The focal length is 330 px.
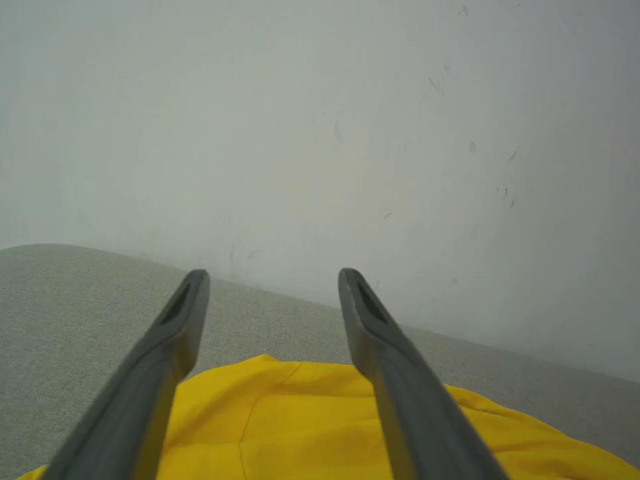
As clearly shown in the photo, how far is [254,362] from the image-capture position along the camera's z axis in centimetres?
26.9

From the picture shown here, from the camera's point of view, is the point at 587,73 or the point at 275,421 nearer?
the point at 275,421

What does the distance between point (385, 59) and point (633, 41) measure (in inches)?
13.22

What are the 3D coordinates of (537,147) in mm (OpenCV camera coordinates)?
(319, -137, 510)

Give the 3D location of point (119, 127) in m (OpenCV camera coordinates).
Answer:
(-0.317, -0.178, 0.484)

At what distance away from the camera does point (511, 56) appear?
1.516 feet

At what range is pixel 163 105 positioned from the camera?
474mm

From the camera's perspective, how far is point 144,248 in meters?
0.566

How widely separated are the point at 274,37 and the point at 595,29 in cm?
43.3

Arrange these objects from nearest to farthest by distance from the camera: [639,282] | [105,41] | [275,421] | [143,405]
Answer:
[143,405] < [275,421] < [105,41] < [639,282]

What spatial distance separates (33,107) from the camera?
46.6 cm

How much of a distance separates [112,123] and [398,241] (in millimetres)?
500

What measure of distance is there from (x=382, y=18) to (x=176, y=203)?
16.27 inches

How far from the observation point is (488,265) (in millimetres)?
585

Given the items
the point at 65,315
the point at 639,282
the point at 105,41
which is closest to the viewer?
the point at 65,315

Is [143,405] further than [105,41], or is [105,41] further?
[105,41]

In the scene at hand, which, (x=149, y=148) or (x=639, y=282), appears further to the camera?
(x=639, y=282)

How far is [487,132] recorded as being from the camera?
501 millimetres

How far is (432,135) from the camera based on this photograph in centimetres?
50.1

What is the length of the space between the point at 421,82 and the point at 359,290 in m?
0.462

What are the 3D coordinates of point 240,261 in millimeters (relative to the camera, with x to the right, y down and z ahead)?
(-142, 39, 578)

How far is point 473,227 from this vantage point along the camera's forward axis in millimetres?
559

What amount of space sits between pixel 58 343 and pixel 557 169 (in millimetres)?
668
